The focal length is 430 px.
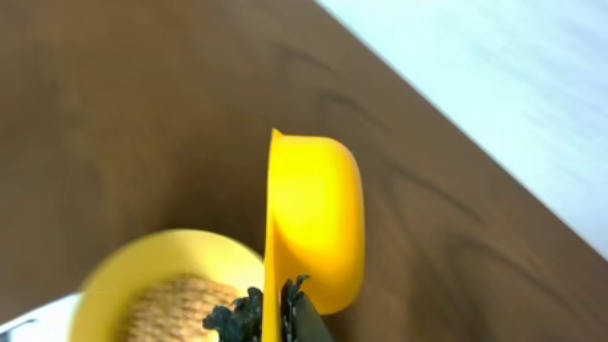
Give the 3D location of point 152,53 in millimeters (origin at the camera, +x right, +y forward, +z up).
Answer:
(-177, 489, 136)

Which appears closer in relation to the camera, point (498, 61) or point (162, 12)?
point (498, 61)

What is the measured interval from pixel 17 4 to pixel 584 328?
2.261 ft

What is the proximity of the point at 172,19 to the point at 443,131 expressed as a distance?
35.1cm

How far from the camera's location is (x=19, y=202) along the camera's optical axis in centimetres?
34.9

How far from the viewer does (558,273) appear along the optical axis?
14.72 inches

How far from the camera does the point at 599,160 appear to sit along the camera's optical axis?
0.36 metres

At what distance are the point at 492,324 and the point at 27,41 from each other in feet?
1.82

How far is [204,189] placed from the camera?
382 millimetres

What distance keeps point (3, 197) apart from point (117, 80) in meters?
0.17

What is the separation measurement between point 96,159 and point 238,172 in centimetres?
13.4

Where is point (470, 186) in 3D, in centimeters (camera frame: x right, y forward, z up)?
(15.4, 42.0, -1.5)

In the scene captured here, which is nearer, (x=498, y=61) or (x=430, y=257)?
(x=430, y=257)

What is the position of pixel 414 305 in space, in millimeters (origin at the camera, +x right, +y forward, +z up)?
(84, 339, -103)

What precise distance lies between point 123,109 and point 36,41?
165 mm

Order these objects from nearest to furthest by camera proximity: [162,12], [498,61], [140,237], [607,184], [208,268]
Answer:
[208,268] < [140,237] < [607,184] < [498,61] < [162,12]

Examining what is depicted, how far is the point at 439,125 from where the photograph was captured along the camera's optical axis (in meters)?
0.47

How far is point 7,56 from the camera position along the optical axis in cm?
45.8

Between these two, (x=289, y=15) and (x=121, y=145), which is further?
(x=289, y=15)

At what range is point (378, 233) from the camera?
37.5 cm

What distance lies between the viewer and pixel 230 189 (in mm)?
385

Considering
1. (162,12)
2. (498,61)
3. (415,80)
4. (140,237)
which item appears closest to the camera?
(140,237)

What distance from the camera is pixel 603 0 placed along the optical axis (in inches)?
12.72
